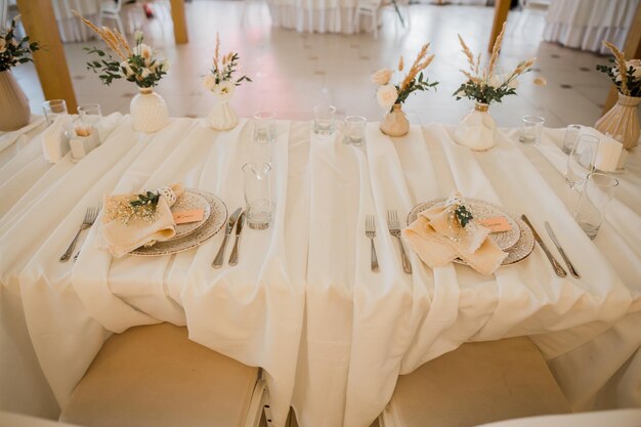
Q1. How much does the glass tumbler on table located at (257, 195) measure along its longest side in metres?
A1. 0.15 m.

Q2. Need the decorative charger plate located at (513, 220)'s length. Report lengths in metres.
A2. 0.26 m.

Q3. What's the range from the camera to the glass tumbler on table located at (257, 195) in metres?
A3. 1.29 m.

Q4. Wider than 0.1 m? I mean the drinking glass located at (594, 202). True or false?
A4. False.

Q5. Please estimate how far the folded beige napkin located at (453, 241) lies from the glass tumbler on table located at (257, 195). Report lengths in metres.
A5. 0.46 m.

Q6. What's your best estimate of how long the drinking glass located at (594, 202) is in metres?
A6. 0.15 m.

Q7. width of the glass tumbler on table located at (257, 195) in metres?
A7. 0.06 m.

